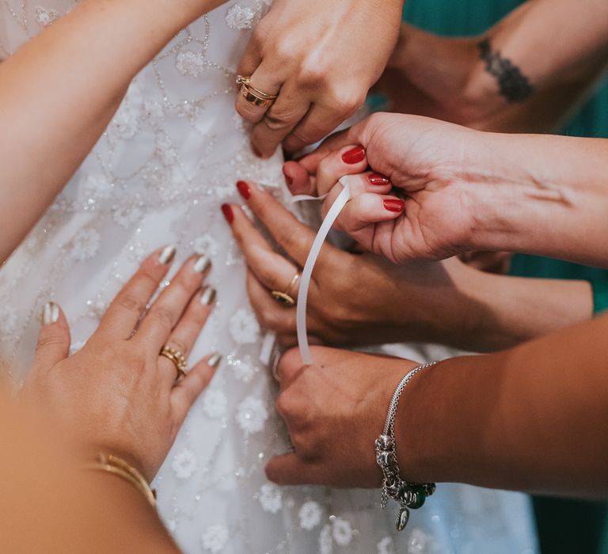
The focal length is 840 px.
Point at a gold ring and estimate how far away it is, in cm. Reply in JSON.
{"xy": [255, 93], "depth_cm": 50.3}
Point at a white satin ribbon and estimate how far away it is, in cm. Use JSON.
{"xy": [313, 262], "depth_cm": 51.4}
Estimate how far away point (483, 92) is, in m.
0.70
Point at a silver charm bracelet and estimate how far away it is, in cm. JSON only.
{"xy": [392, 466], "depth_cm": 49.8}
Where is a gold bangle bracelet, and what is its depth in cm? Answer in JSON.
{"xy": [123, 473], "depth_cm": 43.8}
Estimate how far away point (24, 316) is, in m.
0.53
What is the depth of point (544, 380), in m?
0.40
